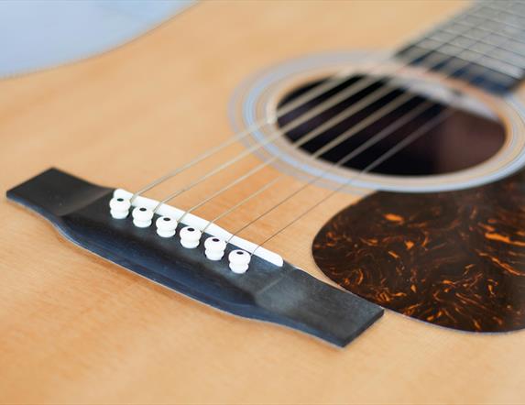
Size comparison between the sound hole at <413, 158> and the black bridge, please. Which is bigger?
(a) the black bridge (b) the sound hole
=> a
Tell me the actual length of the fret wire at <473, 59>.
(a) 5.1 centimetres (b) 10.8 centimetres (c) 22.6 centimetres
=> a
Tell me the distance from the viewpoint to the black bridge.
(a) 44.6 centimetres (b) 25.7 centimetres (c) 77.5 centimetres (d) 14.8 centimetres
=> a
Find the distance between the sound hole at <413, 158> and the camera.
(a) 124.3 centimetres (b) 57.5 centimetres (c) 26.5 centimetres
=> b
